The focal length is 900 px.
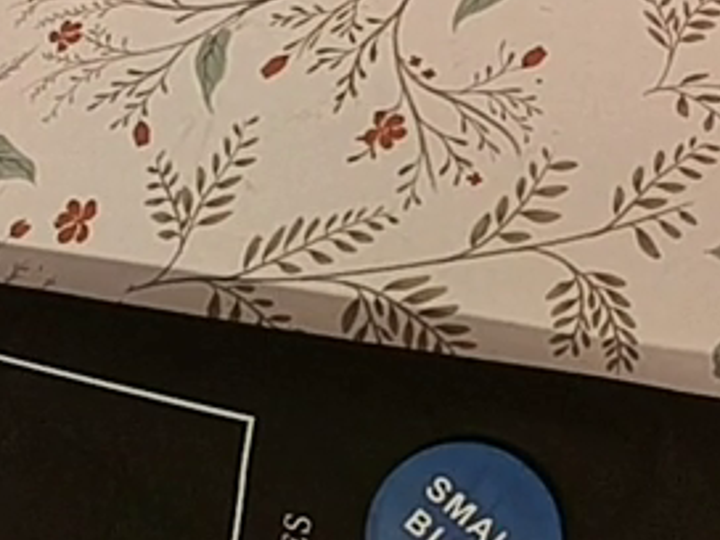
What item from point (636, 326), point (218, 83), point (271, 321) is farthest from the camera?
point (218, 83)

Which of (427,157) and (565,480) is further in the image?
(427,157)

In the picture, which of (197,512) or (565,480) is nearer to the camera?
(565,480)

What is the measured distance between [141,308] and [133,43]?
0.11m

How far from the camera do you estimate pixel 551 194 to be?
0.25 m

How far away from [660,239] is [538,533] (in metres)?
0.09

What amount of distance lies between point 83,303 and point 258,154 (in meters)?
0.07

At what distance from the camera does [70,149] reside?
0.997 ft

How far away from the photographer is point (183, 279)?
0.27 m

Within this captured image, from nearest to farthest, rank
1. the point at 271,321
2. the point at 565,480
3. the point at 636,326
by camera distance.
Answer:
the point at 565,480, the point at 636,326, the point at 271,321

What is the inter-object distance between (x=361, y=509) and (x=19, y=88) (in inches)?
8.17

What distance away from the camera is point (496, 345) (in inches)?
9.48

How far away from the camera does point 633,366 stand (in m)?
0.23

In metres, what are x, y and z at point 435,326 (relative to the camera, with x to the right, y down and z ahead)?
(0.021, 0.016, 0.247)

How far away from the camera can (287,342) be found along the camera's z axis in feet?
0.78

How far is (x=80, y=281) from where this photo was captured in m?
0.28

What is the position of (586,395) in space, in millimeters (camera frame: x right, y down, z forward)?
(56, 31, 217)

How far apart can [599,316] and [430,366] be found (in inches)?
1.91

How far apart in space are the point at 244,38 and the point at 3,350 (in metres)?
0.13

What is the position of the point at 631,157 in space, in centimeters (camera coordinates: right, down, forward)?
(7.7, -3.3, 24.9)

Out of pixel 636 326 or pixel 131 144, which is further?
pixel 131 144

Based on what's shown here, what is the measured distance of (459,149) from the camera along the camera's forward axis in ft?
0.86

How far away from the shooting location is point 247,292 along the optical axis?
26.6cm
